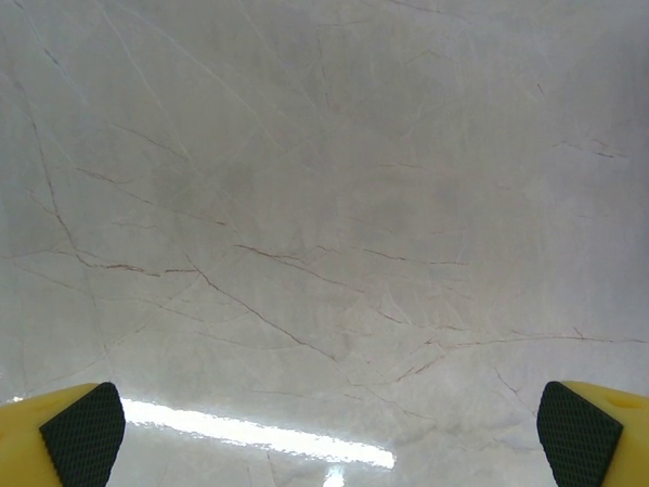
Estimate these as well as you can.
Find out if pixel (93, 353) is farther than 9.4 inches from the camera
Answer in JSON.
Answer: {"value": false}
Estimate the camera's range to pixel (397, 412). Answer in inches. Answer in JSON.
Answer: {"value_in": 6.6}
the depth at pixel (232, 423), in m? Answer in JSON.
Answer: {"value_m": 0.150}
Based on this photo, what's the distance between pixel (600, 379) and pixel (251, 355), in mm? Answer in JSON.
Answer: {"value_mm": 160}
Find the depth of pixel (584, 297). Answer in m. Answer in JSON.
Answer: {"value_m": 0.185}
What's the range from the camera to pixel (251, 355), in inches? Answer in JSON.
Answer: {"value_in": 5.9}
